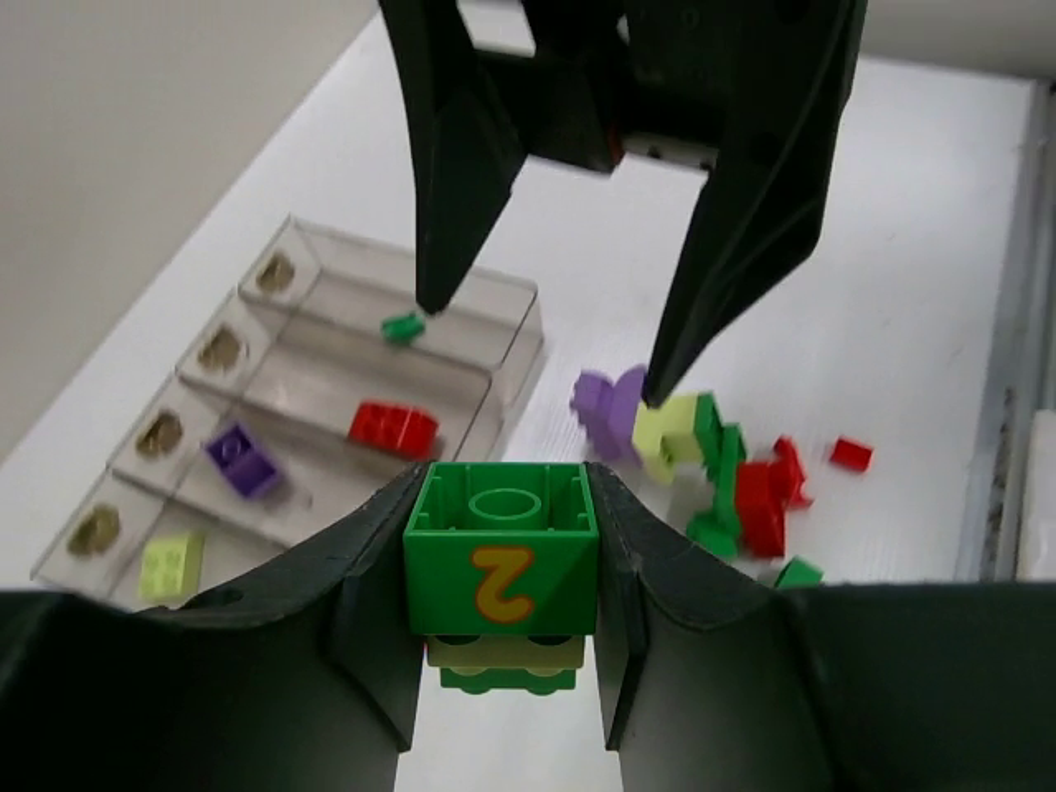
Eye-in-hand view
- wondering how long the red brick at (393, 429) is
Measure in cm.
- Around 6.0 cm long.
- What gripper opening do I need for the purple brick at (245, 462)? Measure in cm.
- Around 3.2 cm, I'd say.
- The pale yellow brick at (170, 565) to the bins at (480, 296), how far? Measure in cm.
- roughly 29.9 cm
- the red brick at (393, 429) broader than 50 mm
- Nope.
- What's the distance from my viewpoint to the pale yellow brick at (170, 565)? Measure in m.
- Roughly 0.444 m from the viewpoint.
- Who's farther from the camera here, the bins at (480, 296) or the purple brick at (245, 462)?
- Probably the bins.
